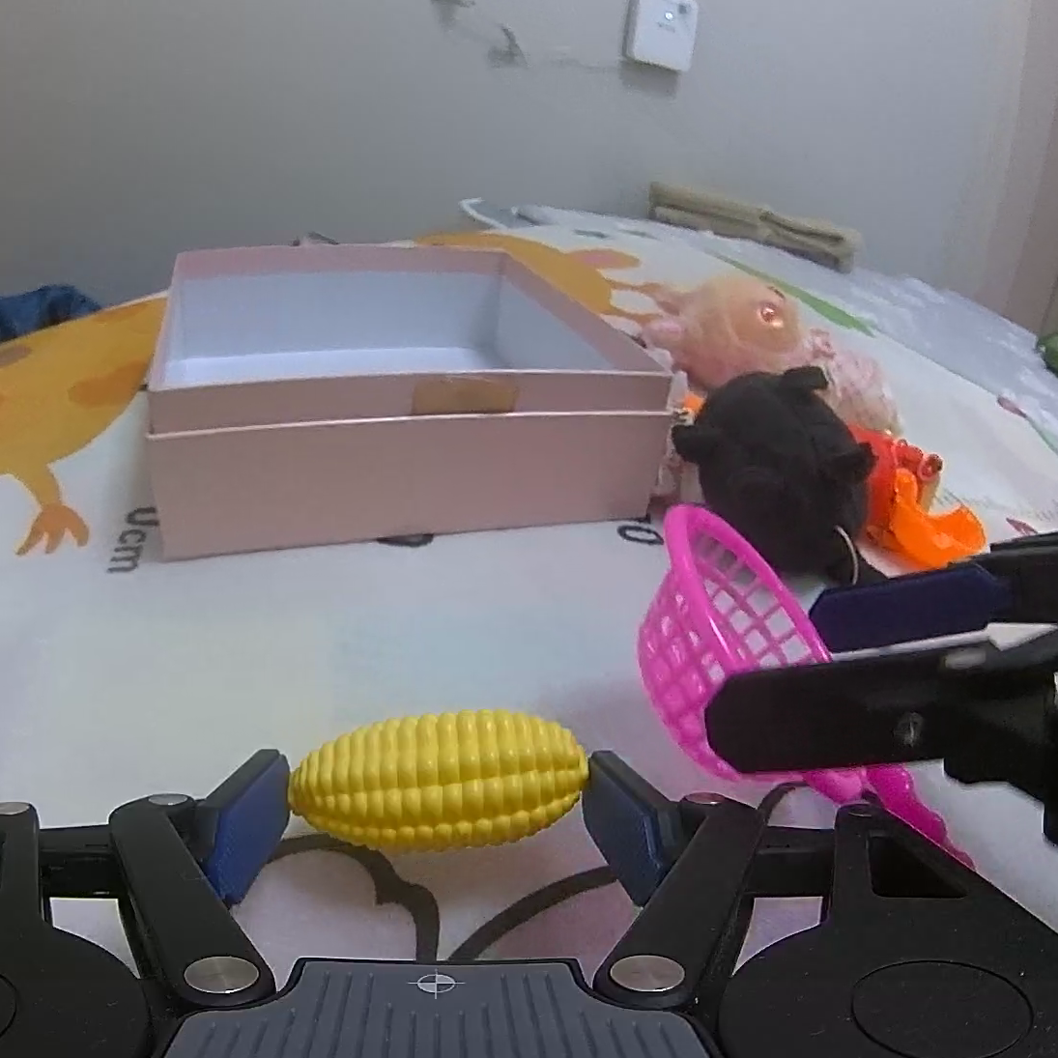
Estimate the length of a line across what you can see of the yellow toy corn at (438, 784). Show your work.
True span ≈ 2.7 cm
Opposite edges: (433, 714), (444, 850)
Apparent span = √((444 - 433)² + (850 - 714)²) = 136 px
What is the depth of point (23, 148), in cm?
89.2
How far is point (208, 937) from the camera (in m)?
0.064
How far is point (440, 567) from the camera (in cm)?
26.6
